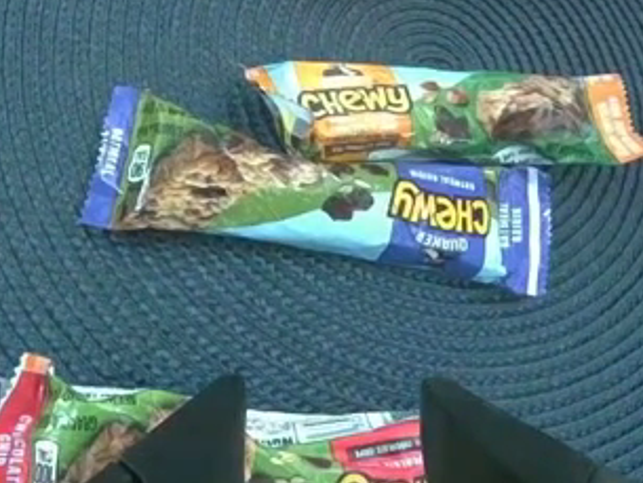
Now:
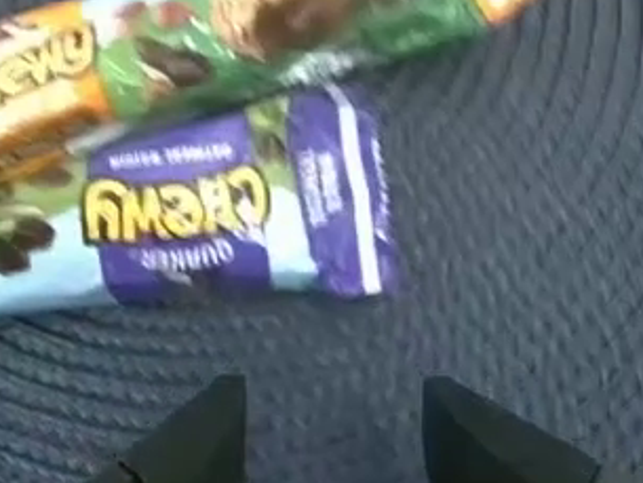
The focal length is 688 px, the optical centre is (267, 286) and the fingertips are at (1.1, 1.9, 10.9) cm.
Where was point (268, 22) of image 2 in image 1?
[505, 121]
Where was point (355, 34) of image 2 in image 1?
[543, 144]
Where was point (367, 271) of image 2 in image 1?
[531, 282]
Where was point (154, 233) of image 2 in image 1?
[429, 221]
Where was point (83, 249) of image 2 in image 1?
[384, 218]
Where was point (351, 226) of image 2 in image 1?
[526, 253]
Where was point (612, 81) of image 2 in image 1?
out of view
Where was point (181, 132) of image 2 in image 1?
[447, 167]
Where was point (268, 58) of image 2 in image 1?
[494, 140]
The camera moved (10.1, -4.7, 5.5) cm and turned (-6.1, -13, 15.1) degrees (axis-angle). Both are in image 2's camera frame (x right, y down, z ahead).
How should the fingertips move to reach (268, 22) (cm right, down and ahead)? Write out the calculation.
Match in image 1: (505, 121)
Lens distortion: small
With the camera's turn undone = (505, 121) rotated by (6.1, 13, -15.1) degrees = (638, -69)
Parallax in x = 638 − 268 = 370 px
Pixels from centre = 638 − 267 = 371 px
Depth = (focal length × move right − pixels from centre × move ahead) / parallax = (688 × 10.1 − 371 × 5.5) / 370 = (6948.8 − 2040.5) / 370 = 4908.3 / 370 = 13.3 cm
Right of the camera = (x − centre x) × depth / focal length = (268 − 267) × 13.3 / 688 = 0.0 cm
Down from the camera = (y − centre y) × depth / focal length = (22 − 286) × 13.3 / 688 = -5.1 cm
Offset = (right, down, depth) − fingertips = (0.0, -5.1, 13.3) − (1.1, 1.9, 10.9) = (-1.1, -7.0, 2.4) cm
If I closed now, would that point be between the fingertips? no
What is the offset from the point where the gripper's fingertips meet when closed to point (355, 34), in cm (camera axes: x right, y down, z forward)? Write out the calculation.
Match in image 1: (543, 144)
Lens distortion: small
With the camera's turn undone = (543, 144) rotated by (6.1, 13, -15.1) degrees = (691, -59)
Parallax in x = 691 − 355 = 336 px
Pixels from centre = 691 − 267 = 424 px
Depth = (focal length × move right − pixels from centre × move ahead) / parallax = (688 × 10.1 − 424 × 5.5) / 336 = (6948.8 − 2332) / 336 = 4616.8 / 336 = 13.7 cm
Right of the camera = (x − centre x) × depth / focal length = (355 − 267) × 13.7 / 688 = 1.8 cm
Down from the camera = (y − centre y) × depth / focal length = (34 − 286) × 13.7 / 688 = -5.0 cm
Offset = (right, down, depth) − fingertips = (1.8, -5.0, 13.7) − (1.1, 1.9, 10.9) = (0.7, -6.9, 2.8) cm
If I closed now, would that point be between the fingertips? no
